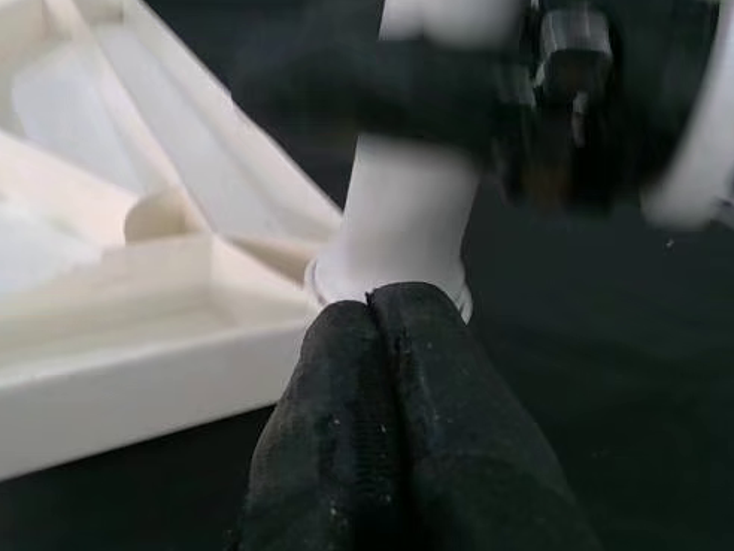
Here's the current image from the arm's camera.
In camera coordinates, point [257, 163] has a depth of 27.6 centimeters.
Relative to the camera, point [15, 453] sits at a depth of 14.9 centimeters.
From where the picture was taken, point [35, 508] is about 15.4 centimeters away.
Looking through the camera, point [715, 520] is about 19.1 centimeters away.
